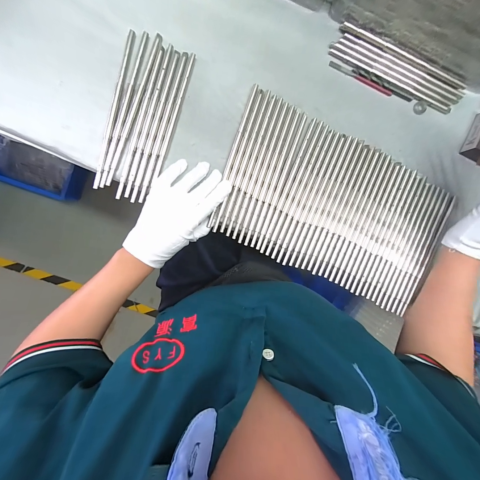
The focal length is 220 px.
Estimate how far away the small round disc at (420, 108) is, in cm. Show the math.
Edges: (412, 108), (427, 108)
True span ≈ 2.3 cm
Apparent span = 427 - 412 = 15 px
Depth = focal length × true span / apparent span = 220 × 2.3 / 15 = 33.7 cm
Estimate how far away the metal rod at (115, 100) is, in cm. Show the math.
Edges: (133, 31), (96, 188)
True span ≈ 21.5 cm
Apparent span = √((133 - 96)² + (188 - 31)²) = 161 px
Depth = focal length × true span / apparent span = 220 × 21.5 / 161 = 29.4 cm
